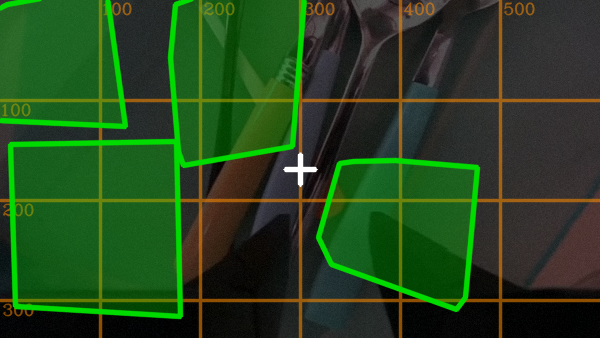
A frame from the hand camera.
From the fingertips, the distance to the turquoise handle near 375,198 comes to 2.6 cm.
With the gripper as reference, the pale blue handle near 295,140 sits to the left.
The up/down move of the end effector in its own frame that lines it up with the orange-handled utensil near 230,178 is 1.5 cm up.
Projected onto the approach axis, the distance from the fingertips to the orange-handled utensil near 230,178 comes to 0.8 cm.
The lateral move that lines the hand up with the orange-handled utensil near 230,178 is 3.7 cm left.
